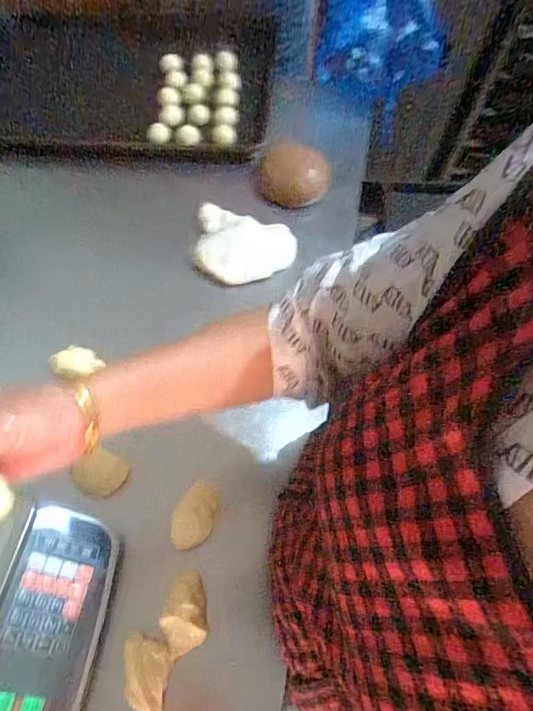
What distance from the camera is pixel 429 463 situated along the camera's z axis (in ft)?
0.73

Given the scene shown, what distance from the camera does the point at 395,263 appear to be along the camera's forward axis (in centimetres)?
28.9

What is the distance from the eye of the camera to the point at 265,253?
0.70 meters

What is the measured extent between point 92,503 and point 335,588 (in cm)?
37.8

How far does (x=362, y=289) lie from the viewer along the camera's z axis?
0.30 metres

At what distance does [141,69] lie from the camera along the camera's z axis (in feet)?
2.96

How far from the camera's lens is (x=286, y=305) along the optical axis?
35.8 cm

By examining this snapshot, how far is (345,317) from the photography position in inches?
12.31

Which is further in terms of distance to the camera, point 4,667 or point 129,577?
point 129,577

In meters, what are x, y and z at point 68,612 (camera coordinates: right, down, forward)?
(-0.204, 0.266, 0.408)

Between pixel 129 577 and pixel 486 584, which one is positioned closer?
pixel 486 584

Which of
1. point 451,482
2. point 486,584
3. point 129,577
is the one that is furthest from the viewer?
point 129,577

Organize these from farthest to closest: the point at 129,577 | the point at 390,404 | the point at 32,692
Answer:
the point at 129,577
the point at 32,692
the point at 390,404

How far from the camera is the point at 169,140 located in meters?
0.89

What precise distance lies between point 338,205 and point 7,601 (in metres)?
0.75

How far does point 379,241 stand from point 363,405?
0.13 metres

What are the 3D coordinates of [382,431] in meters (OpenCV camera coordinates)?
(0.061, 0.044, 0.251)

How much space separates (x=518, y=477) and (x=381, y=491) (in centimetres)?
6.6

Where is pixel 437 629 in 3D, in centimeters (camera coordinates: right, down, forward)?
(7.8, 12.8, 20.3)

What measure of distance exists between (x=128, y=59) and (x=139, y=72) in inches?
1.45

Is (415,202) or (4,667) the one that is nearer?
(4,667)

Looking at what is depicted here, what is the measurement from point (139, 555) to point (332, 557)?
14.51 inches

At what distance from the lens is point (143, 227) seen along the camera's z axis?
3.355ft
